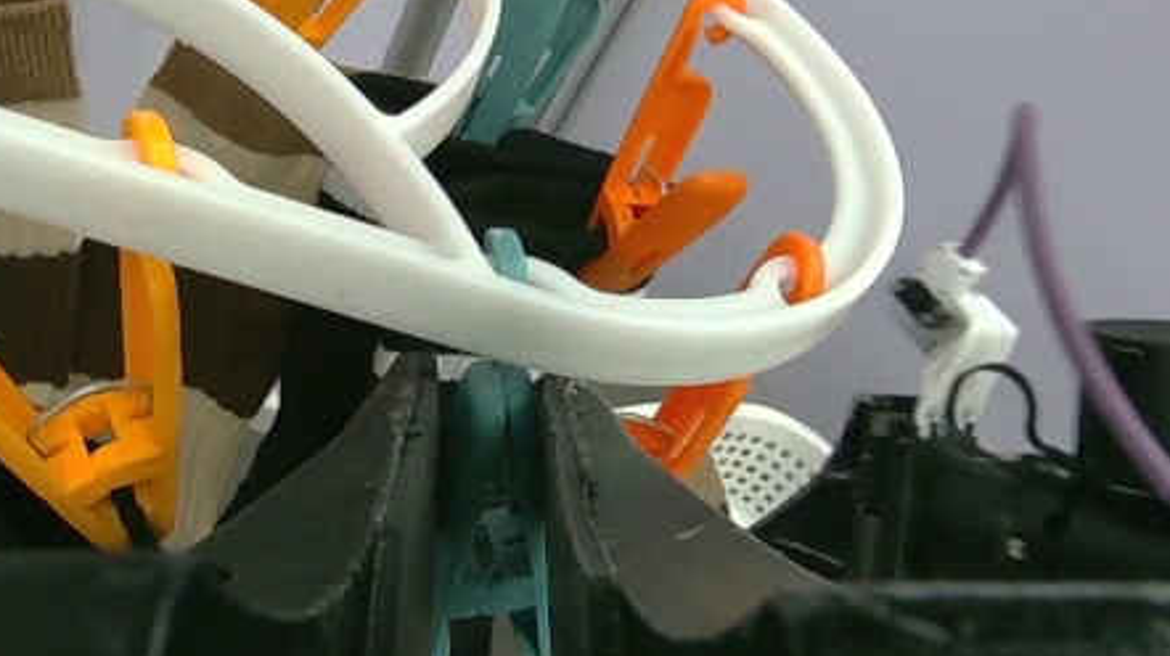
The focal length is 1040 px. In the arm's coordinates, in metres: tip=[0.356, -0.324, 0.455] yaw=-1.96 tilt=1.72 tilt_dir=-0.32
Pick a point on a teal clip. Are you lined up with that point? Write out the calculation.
Teal clip: pixel (551, 19)
Where the gripper would land if it went straight down: (491, 381)
Offset right in the image ≈ 0.008 m
Offset up in the image ≈ 0.093 m
Image right, in the arm's axes = (cos(yaw), sin(yaw)) = (cos(-1.96), sin(-1.96)) = (-0.379, -0.925)
Image up, in the arm's axes = (-sin(yaw), cos(yaw)) = (0.925, -0.379)
Move = offset right × image right + offset up × image up = 0.008 × (-0.379, -0.925) + 0.093 × (0.925, -0.379) = (0.083, -0.043) m
Goal = tip + move = (0.356, -0.324) + (0.083, -0.043) = (0.439, -0.367) m
Length of the move = √(0.083² + (-0.043)²) = 0.093 m
Lined up (within 0.02 m)? 0.093 ≥ 0.02, so no
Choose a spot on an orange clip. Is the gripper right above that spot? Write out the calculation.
Orange clip: pixel (657, 218)
Where the gripper would land if it went straight down: (491, 381)
Offset right in the image ≈ 0.035 m
Offset up in the image ≈ 0.054 m
Image right, in the arm's axes = (cos(yaw), sin(yaw)) = (cos(-1.96), sin(-1.96)) = (-0.379, -0.925)
Image up, in the arm's axes = (-sin(yaw), cos(yaw)) = (0.925, -0.379)
Move = offset right × image right + offset up × image up = 0.035 × (-0.379, -0.925) + 0.054 × (0.925, -0.379) = (0.037, -0.053) m
Goal = tip + move = (0.356, -0.324) + (0.037, -0.053) = (0.393, -0.377) m
Length of the move = √(0.037² + (-0.053)²) = 0.065 m
Lined up (within 0.02 m)? 0.065 ≥ 0.02, so no
